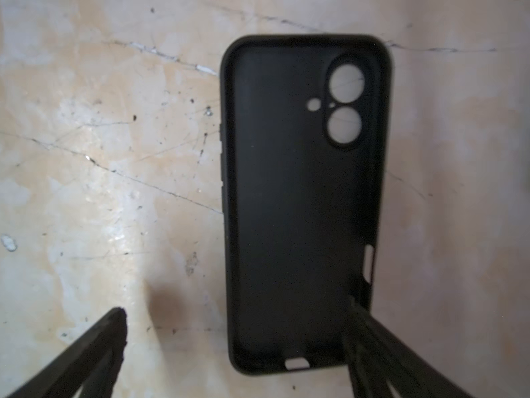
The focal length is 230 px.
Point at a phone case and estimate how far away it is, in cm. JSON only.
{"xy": [302, 185], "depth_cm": 11.0}
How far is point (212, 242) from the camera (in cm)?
11.2
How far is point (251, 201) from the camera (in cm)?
10.9
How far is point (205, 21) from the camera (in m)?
0.097
